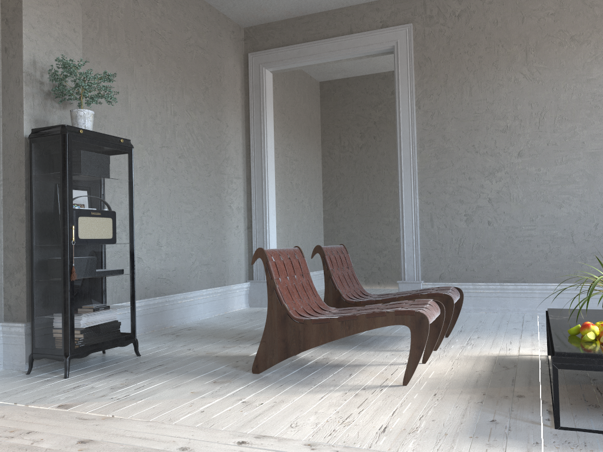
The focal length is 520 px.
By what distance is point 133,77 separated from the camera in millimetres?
4450

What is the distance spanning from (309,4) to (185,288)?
3276mm

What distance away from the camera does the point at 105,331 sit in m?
3.25

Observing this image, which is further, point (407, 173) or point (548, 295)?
point (407, 173)

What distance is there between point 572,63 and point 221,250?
3919mm

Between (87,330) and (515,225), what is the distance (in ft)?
12.5

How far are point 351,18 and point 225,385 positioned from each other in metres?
4.36

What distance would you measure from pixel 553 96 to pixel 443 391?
351 centimetres

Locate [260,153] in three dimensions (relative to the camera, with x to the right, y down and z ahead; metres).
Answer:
(-0.74, -0.84, 6.05)

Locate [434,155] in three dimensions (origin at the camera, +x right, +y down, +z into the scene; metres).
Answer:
(1.13, -0.72, 5.32)

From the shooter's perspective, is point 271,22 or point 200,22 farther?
point 271,22

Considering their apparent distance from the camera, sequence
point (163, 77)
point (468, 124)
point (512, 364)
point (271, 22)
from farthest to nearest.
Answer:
point (271, 22) > point (468, 124) > point (163, 77) > point (512, 364)

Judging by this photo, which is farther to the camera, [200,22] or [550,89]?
[200,22]

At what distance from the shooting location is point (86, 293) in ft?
10.2

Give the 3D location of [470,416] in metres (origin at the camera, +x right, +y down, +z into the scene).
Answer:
(0.60, 0.79, 2.15)

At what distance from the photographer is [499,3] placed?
511cm

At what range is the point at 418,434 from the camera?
1.98 metres

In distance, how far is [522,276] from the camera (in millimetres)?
4984

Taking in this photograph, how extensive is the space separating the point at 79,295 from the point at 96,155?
0.86m

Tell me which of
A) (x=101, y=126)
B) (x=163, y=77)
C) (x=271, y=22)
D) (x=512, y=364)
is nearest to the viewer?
(x=512, y=364)

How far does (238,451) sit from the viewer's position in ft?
6.09

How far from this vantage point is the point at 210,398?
2.51m

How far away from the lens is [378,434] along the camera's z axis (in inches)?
78.3
